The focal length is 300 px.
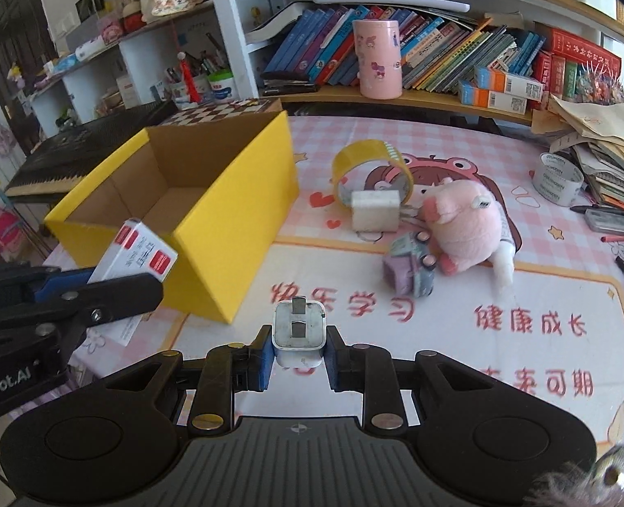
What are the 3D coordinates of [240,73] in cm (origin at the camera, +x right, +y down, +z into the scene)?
(-15.0, -38.8, 56.2)

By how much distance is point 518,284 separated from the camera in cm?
26.0

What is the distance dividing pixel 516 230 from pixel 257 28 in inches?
24.17

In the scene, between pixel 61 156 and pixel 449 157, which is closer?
pixel 449 157

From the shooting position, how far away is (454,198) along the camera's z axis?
240 millimetres

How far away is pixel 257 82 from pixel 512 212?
0.591 meters

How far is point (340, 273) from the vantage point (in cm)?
30.0

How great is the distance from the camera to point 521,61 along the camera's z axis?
0.419 m

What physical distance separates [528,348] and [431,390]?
0.740ft

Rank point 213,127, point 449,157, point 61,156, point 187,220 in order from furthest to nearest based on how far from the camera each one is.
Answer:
point 61,156 > point 449,157 > point 213,127 > point 187,220

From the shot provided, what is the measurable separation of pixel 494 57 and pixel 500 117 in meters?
0.131

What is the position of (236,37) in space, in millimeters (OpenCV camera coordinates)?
(-148, -446, 496)

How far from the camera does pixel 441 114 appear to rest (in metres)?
0.659

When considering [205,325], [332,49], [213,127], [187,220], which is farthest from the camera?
[332,49]

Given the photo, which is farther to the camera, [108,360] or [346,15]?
[346,15]

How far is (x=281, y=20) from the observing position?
488mm

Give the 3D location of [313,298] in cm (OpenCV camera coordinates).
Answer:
(0.1, 4.2, 28.3)

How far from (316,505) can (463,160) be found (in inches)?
19.35

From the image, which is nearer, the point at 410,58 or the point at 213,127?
the point at 213,127

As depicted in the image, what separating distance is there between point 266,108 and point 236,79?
0.126 meters

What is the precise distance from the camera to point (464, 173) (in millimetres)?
399

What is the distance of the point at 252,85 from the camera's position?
0.584 meters

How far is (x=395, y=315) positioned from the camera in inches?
10.23
